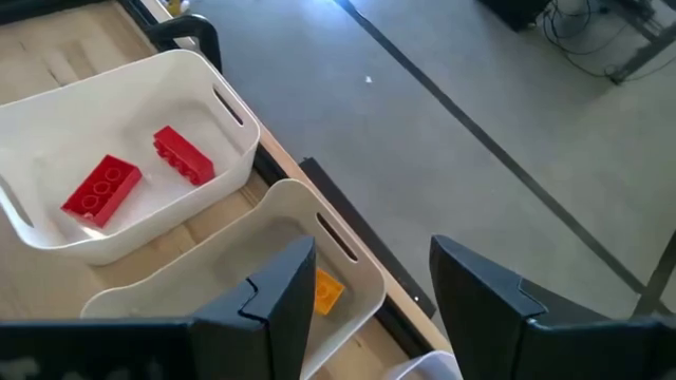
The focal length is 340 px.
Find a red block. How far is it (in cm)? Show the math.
Position in the image: (92, 204)
Endpoints: (86, 178), (119, 204)
Span in pixels = sqrt((119 - 86)^2 + (204 - 178)^2) = 42 px
Real span: about 3.7 cm
Depth = focal length * real span / span in pixels = 340 * 3.7 / 42 = 30.0 cm
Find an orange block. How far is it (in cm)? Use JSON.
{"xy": [330, 288], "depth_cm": 33.4}
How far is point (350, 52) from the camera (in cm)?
180.0
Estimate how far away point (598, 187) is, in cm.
178.6
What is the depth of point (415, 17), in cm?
208.4
